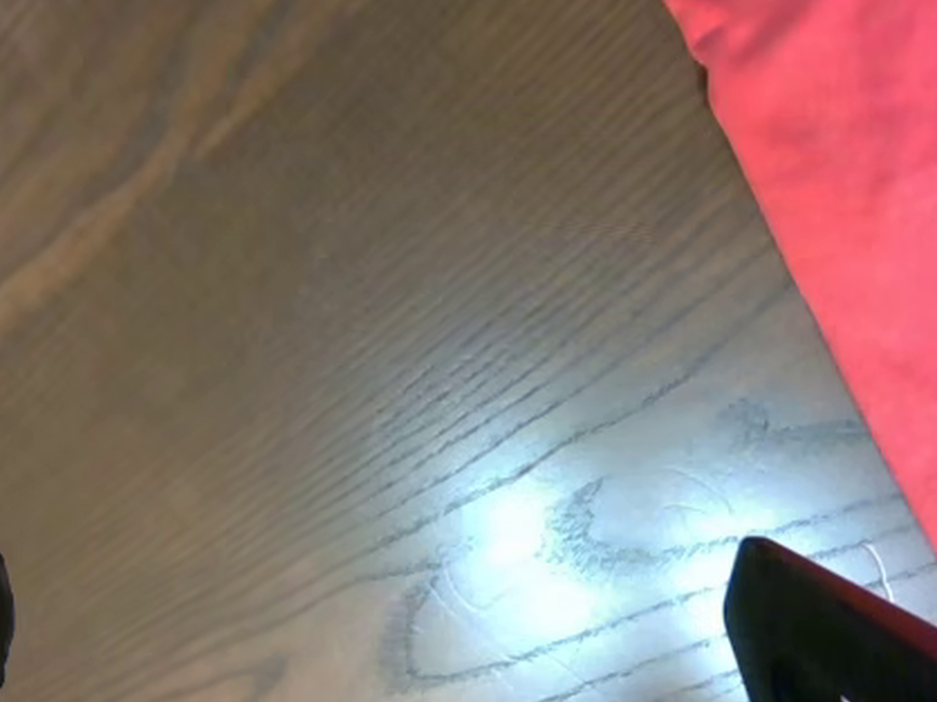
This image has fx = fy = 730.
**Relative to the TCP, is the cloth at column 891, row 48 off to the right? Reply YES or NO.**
YES

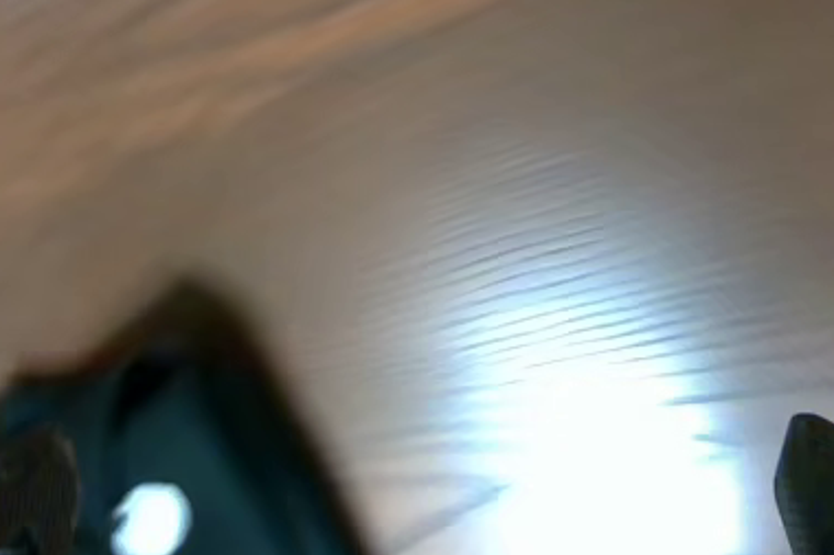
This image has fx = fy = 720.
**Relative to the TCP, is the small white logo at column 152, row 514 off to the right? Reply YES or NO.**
NO

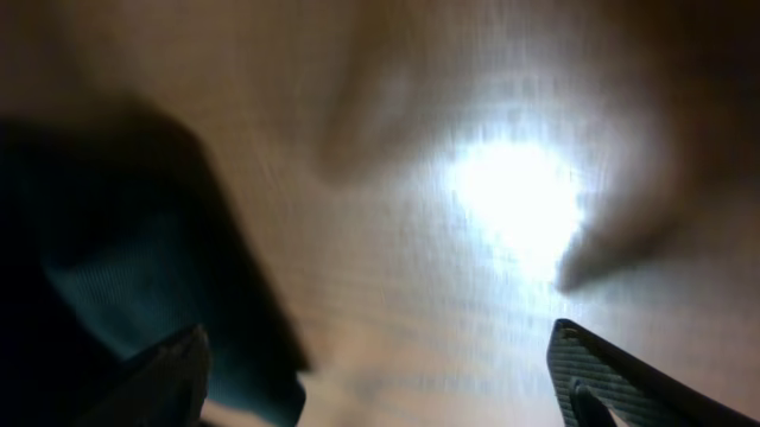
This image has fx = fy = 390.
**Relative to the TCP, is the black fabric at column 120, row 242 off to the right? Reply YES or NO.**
NO

